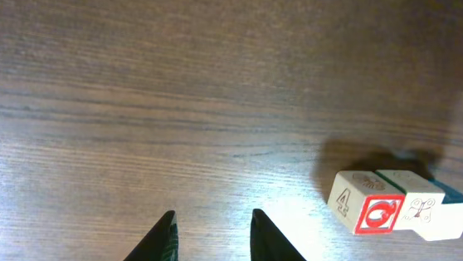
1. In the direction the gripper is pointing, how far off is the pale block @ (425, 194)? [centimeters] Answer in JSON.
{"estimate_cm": 6.5}
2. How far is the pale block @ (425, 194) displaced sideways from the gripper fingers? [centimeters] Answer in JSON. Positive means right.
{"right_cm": 13.5}
